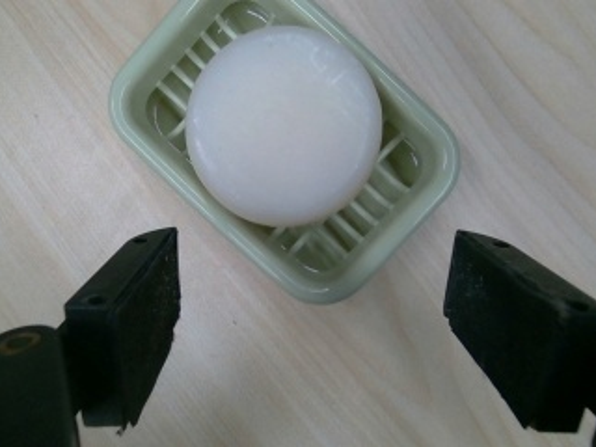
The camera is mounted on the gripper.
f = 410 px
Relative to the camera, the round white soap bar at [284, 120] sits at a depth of 127 mm.
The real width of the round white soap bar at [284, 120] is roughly 64 mm.
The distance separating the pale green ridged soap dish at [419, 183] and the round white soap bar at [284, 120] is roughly 59 mm.
